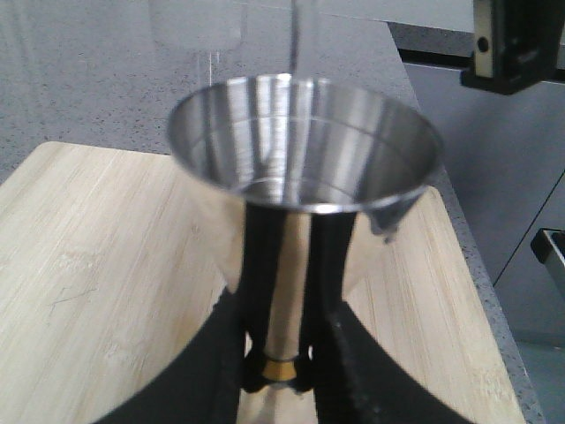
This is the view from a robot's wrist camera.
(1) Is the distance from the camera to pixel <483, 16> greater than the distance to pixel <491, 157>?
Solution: No
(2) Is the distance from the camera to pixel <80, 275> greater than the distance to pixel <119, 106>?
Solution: No
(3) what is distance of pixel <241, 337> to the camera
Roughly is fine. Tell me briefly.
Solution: Judging by eye, pixel <241, 337> is 3 inches from the camera.
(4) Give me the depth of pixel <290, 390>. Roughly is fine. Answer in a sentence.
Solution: From the viewpoint of this photo, pixel <290, 390> is 4 inches away.
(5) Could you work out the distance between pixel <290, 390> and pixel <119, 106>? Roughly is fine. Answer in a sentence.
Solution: The actual distance between pixel <290, 390> and pixel <119, 106> is close to 14 inches.
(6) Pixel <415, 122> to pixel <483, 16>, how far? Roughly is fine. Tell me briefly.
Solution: Going straight from pixel <415, 122> to pixel <483, 16> covers 2 inches.
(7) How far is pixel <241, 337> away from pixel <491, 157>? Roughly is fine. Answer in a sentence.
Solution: The actual distance between pixel <241, 337> and pixel <491, 157> is close to 34 inches.
